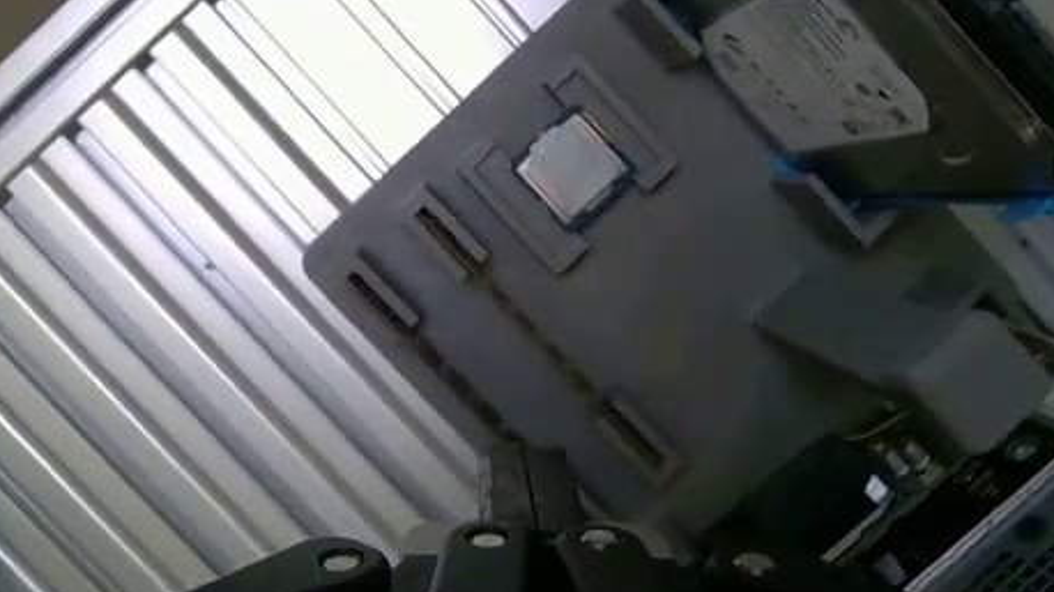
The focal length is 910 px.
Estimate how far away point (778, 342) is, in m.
0.366
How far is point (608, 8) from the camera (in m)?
0.358
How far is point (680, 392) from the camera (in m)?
0.366
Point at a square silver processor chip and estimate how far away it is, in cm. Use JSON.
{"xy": [571, 164], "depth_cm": 34.9}
